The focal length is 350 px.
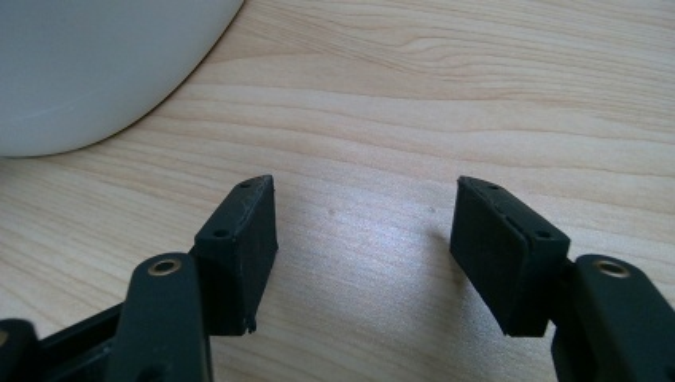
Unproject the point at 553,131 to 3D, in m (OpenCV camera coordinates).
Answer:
(0.086, -0.024, 0.136)

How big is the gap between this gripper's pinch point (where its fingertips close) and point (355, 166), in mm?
21

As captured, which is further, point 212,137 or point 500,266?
point 212,137

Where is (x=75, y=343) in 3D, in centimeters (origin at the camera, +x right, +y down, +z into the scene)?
(-4.5, 2.6, 5.9)

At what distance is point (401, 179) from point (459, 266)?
0.035 meters

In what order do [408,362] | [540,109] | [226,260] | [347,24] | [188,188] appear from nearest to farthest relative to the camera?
[226,260]
[408,362]
[188,188]
[540,109]
[347,24]

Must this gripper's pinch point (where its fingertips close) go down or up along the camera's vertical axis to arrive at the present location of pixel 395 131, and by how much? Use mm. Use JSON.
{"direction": "up", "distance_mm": 30}

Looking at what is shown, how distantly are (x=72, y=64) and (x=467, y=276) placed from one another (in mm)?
133

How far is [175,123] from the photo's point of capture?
5.24 inches

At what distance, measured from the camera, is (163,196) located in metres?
0.118

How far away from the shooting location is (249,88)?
0.468ft

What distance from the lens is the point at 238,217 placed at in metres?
0.073

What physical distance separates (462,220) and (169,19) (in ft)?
0.396

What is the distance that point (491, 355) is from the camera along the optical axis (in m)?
0.097

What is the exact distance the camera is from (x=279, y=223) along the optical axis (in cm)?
11.4

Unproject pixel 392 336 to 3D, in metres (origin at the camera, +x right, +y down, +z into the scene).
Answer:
(0.016, 0.042, 0.098)

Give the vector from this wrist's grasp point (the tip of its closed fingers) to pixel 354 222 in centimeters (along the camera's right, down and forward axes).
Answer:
(-0.3, 0.4, 0.3)

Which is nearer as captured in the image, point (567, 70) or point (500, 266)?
point (500, 266)

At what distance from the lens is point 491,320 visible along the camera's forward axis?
0.332ft

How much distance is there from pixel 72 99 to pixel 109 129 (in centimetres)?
1.6

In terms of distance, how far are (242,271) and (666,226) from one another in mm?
140

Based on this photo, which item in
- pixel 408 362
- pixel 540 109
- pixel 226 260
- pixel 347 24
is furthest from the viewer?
pixel 347 24

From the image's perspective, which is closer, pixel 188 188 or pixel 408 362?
pixel 408 362

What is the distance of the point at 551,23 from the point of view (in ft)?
0.554

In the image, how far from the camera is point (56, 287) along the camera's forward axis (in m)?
0.102

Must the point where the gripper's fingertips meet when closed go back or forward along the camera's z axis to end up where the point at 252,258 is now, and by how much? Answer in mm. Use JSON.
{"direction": "back", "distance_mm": 38}

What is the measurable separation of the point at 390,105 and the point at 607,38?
0.383ft
